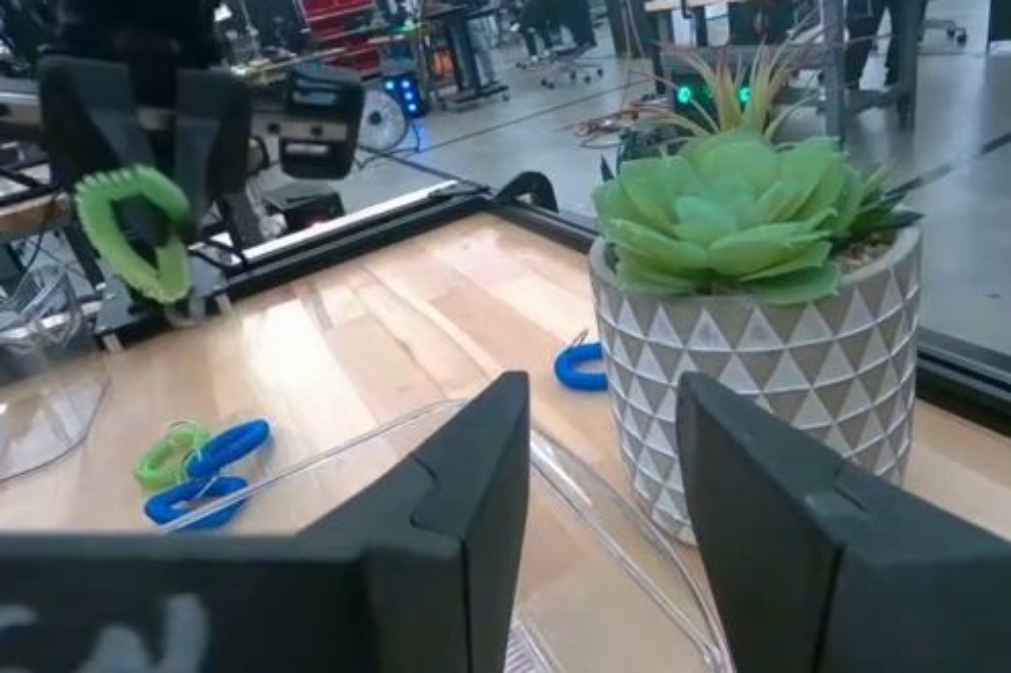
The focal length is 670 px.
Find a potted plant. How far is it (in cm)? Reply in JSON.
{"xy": [756, 254], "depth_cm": 21.0}
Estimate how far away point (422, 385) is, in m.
0.47
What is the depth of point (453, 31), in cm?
434.0
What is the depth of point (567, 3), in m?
4.35
